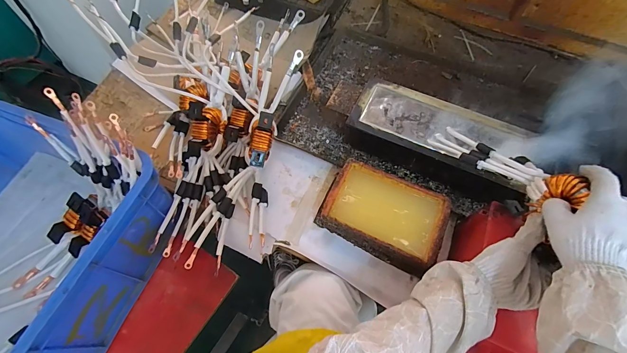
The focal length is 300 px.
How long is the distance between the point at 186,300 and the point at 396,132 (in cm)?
51.9

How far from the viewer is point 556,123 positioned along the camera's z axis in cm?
56.5

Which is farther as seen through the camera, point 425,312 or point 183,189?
point 183,189

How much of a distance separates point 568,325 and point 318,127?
20.47 inches

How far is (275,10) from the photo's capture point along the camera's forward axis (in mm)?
851

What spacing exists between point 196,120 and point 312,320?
0.412 m

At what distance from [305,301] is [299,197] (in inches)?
8.30

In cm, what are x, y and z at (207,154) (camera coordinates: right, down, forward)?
(-21.3, -4.4, 61.0)

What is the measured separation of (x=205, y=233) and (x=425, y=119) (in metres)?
0.468

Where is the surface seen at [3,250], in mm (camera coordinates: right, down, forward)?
(-631, 150, 619)

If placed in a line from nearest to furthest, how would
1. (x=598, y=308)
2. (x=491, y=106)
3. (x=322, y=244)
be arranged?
(x=598, y=308)
(x=322, y=244)
(x=491, y=106)

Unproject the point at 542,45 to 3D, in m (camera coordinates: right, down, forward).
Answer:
(0.625, -0.357, 0.830)

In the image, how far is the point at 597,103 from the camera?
0.553 meters

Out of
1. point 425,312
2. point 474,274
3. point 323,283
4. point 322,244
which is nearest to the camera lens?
point 425,312

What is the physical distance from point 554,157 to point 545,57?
422mm

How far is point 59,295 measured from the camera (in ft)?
1.323

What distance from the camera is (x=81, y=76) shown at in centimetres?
159.6

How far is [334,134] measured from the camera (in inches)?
26.44

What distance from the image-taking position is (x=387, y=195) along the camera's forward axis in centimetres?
54.4

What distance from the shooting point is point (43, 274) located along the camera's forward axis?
23.08 inches

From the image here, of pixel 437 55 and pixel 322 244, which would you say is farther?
pixel 437 55

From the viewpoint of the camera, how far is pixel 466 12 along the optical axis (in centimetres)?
85.1

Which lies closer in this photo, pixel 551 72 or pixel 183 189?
pixel 183 189
